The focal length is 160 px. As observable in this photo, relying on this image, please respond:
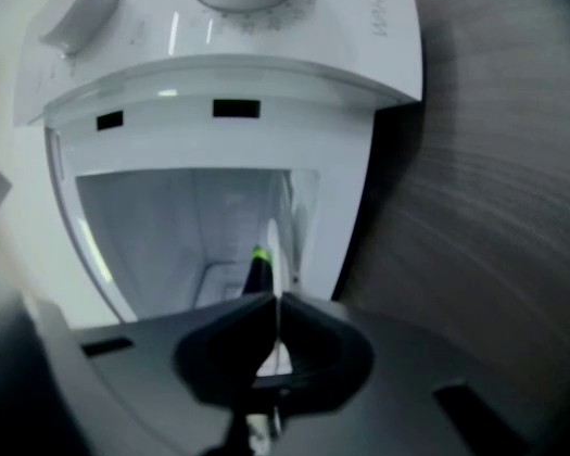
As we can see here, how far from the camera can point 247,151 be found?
3.17 inches

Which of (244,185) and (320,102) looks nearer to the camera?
(320,102)

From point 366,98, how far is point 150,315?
29.0 cm

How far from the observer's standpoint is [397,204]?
9.0 centimetres

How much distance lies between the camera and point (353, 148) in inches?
3.50

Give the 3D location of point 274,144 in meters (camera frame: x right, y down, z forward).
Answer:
(-0.006, -0.045, 0.081)

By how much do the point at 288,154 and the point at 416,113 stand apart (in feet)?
0.257

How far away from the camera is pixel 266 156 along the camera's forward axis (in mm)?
84

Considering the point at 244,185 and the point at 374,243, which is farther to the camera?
the point at 244,185

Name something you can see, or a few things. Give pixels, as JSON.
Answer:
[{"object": "eggplant", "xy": [258, 268]}]

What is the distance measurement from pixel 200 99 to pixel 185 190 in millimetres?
276

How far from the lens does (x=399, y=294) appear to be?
0.089 m

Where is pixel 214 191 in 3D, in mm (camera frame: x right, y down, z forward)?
(-151, -77, 326)

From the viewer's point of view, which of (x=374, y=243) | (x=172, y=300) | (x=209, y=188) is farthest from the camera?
(x=209, y=188)

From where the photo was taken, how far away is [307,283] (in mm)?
137

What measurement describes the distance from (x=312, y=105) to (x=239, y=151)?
4.7 centimetres

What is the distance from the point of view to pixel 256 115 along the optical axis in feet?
0.239

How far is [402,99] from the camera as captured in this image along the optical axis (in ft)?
0.180
